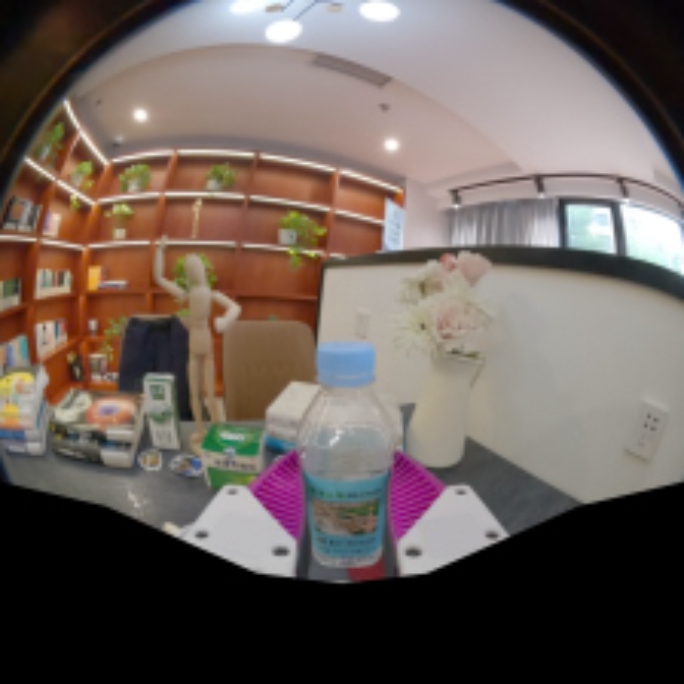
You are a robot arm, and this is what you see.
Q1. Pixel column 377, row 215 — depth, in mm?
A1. It's roughly 2594 mm from the lens.

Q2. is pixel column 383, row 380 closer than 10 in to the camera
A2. no

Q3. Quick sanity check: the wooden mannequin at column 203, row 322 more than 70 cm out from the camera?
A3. no

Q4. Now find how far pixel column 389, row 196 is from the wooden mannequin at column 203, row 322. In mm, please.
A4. Just about 2835 mm.

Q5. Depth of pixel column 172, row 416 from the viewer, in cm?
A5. Maybe 35.5 cm.

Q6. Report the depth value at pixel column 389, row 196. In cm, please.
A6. About 261.4 cm from the camera.

